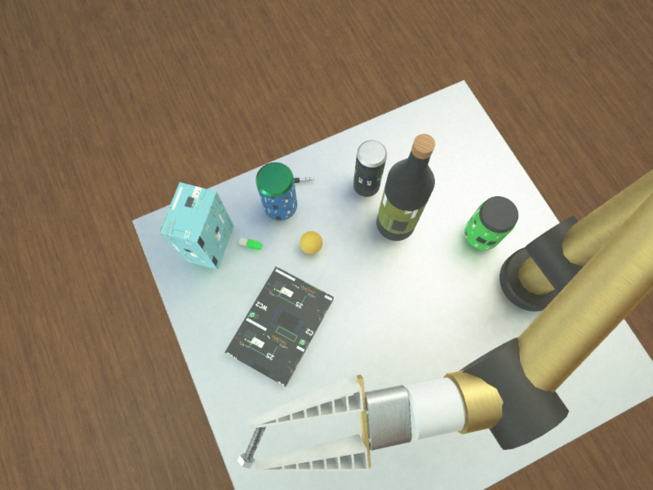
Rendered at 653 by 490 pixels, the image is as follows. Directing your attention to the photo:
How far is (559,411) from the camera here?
1.806ft

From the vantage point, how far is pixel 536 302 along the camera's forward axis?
0.884 m

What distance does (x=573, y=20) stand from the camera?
2088 mm

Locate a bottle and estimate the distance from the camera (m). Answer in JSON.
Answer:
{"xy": [406, 191], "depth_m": 0.767}

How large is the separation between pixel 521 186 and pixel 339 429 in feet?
1.905

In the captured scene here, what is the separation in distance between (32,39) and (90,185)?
742mm

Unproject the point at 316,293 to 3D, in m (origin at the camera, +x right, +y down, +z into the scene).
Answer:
(-0.019, 0.088, 0.908)

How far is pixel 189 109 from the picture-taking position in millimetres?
1955

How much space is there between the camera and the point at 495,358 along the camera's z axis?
56.2 centimetres

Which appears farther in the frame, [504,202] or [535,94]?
[535,94]

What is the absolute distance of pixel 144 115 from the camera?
1.947 m

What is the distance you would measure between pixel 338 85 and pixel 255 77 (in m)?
0.335

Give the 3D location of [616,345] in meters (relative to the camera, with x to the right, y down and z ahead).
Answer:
(0.519, 0.179, 0.895)

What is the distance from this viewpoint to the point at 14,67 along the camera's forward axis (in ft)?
6.624

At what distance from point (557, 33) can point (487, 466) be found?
1883 mm

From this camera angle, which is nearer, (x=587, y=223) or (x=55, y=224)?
(x=587, y=223)

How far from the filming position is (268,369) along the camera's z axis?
0.866 meters
